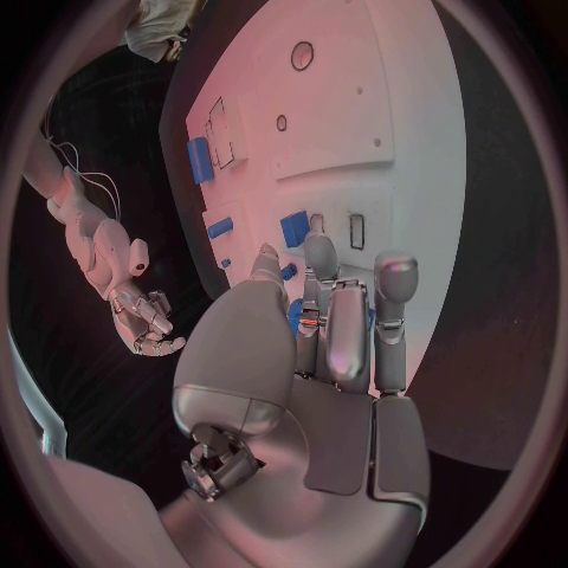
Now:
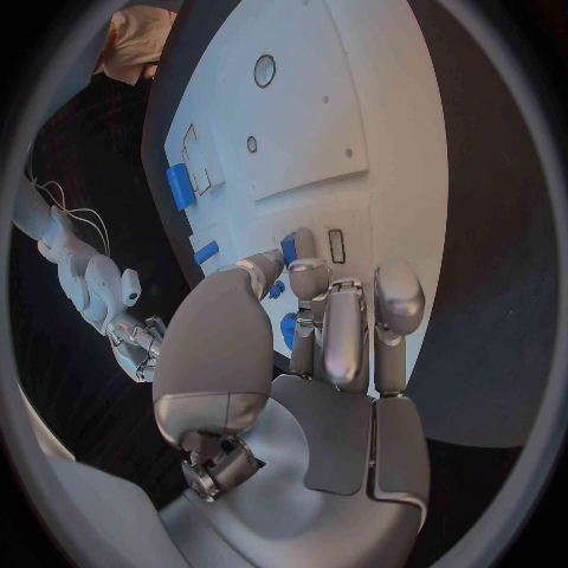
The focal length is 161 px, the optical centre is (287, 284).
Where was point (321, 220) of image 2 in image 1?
[344, 204]
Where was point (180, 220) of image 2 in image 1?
[194, 195]
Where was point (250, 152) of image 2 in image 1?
[279, 130]
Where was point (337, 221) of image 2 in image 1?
[360, 207]
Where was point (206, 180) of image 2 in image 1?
[229, 154]
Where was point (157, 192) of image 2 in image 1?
[173, 166]
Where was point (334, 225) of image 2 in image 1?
[356, 210]
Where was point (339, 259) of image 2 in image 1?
[357, 245]
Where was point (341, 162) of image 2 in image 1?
[369, 150]
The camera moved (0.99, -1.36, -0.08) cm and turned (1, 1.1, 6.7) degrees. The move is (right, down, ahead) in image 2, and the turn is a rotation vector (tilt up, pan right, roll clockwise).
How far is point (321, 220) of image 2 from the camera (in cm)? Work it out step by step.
Match in image 1: (344, 204)
Lens distortion: too large to triangulate
Depth by eye ≈ 11.7 cm
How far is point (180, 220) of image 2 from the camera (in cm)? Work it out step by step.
Match in image 1: (194, 195)
Lens distortion: too large to triangulate
Depth by eye ≈ 32.3 cm
